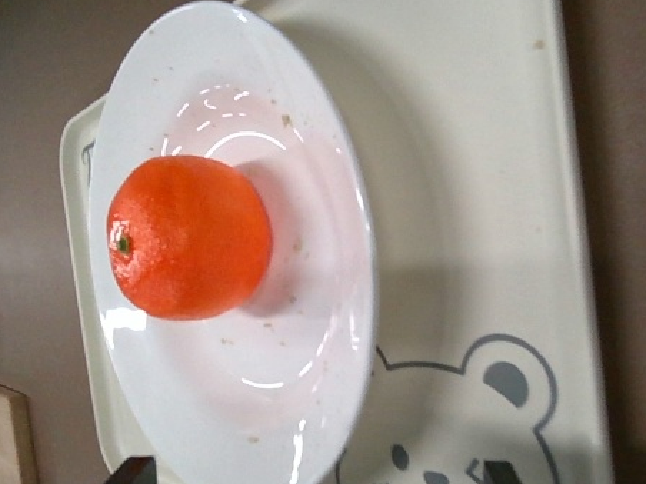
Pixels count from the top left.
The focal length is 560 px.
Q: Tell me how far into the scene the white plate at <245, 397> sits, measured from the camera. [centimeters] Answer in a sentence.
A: The white plate at <245, 397> appears at a camera distance of 26.8 cm.
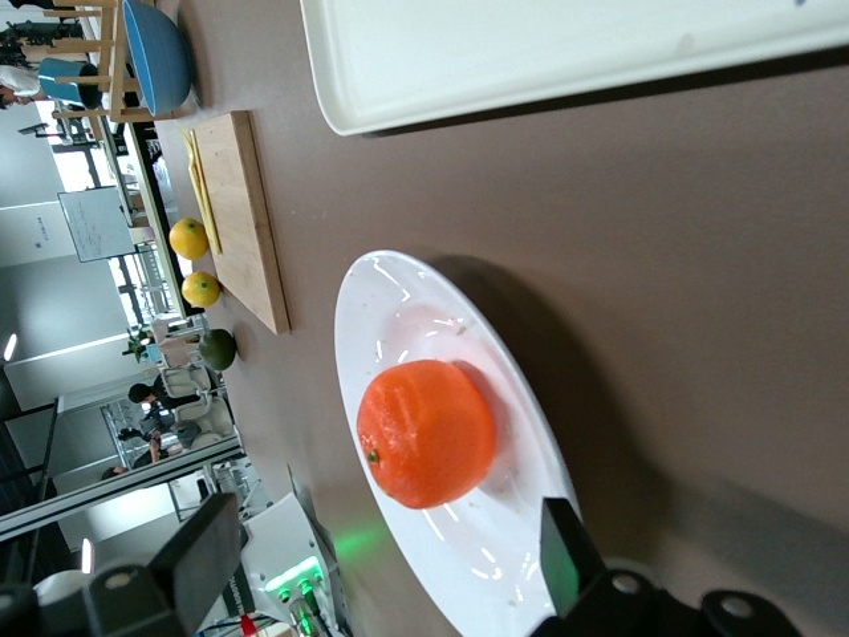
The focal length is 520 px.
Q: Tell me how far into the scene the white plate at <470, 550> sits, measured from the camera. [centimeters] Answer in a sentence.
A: The white plate at <470, 550> appears at a camera distance of 29.1 cm.
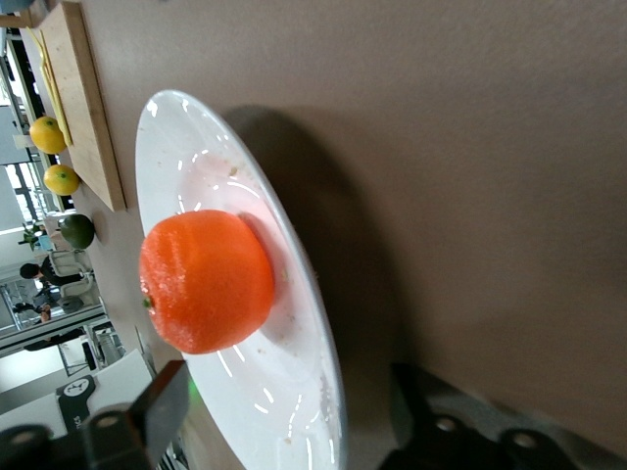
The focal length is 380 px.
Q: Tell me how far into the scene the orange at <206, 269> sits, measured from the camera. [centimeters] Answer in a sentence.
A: The orange at <206, 269> appears at a camera distance of 16.3 cm.
